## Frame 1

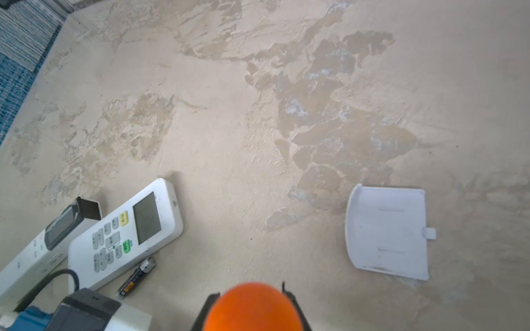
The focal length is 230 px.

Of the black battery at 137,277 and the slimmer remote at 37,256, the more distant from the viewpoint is the slimmer remote.
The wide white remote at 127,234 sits 202 millimetres from the camera.
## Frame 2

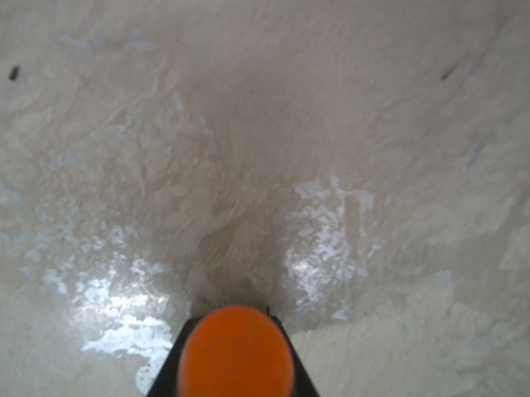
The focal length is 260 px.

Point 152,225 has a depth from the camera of 82 millimetres.
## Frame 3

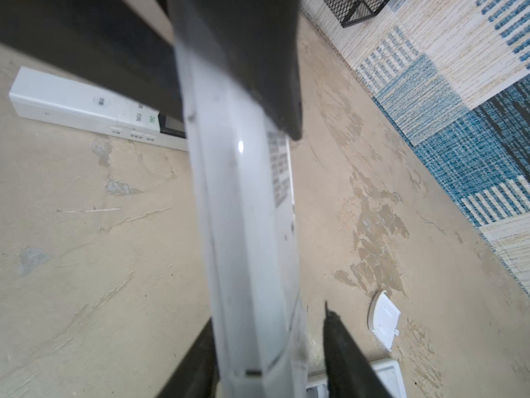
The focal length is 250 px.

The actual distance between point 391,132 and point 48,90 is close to 500 millimetres.
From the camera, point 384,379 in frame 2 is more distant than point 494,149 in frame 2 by 23 millimetres.
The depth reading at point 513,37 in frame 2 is 86 millimetres.
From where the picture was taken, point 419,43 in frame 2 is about 81 millimetres away.
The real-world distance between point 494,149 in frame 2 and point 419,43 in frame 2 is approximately 43 millimetres.
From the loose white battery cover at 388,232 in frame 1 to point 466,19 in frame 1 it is 154 millimetres.
